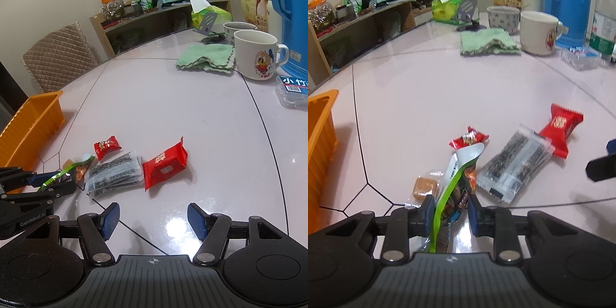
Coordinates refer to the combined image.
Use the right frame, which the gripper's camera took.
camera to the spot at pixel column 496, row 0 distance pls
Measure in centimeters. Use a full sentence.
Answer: From where the picture was taken, the spot at pixel column 496, row 0 is about 48.9 cm away.
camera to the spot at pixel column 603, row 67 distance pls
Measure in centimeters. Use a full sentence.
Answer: From where the picture was taken, the spot at pixel column 603, row 67 is about 35.7 cm away.
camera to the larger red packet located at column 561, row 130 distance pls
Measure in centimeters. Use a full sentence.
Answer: From where the picture was taken, the larger red packet located at column 561, row 130 is about 20.1 cm away.
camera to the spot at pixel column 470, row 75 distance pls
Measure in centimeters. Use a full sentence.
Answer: From where the picture was taken, the spot at pixel column 470, row 75 is about 33.0 cm away.
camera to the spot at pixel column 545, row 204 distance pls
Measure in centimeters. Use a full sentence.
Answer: From where the picture was taken, the spot at pixel column 545, row 204 is about 18.3 cm away.
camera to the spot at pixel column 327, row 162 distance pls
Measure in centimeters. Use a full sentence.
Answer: From where the picture was taken, the spot at pixel column 327, row 162 is about 21.9 cm away.
